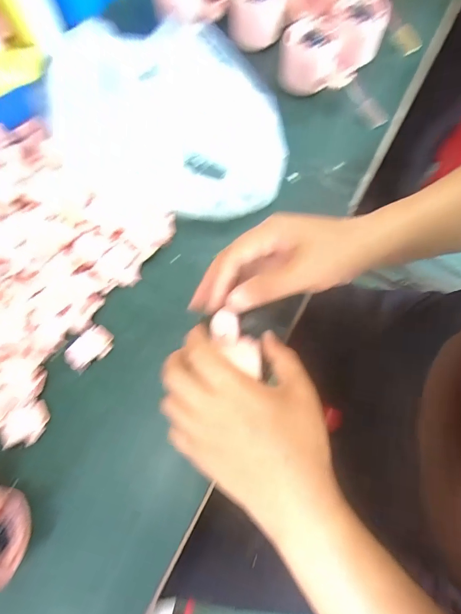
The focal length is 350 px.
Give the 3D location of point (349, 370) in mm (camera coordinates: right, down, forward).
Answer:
(152, 82, 453)

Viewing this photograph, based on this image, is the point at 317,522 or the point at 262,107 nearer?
the point at 317,522

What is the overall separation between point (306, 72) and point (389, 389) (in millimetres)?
385

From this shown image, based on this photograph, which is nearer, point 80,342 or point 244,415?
point 244,415

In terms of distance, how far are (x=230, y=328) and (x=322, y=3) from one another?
1.382ft

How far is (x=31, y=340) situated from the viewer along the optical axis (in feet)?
1.05

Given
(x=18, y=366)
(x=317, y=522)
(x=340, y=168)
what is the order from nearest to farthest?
(x=317, y=522), (x=18, y=366), (x=340, y=168)

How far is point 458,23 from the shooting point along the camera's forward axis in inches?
19.67

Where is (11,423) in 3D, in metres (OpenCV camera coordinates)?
(-0.187, 0.100, 0.301)

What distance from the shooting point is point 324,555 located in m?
0.22

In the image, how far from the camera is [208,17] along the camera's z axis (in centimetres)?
44.5

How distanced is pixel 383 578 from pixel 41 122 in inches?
18.81

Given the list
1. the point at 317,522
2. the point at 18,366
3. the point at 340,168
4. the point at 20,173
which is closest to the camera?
the point at 317,522

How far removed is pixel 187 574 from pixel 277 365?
28.6 cm

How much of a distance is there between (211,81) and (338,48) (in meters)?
0.16

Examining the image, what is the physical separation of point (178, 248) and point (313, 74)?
0.26 m

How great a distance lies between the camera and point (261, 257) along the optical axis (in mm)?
271

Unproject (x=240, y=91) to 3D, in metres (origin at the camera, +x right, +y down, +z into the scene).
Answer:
(0.011, -0.233, 0.382)

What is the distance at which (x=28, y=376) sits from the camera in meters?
0.32

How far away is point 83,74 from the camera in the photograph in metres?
0.35

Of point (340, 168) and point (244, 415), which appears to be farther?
point (340, 168)

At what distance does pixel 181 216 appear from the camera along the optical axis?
353 millimetres

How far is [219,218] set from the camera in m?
0.36
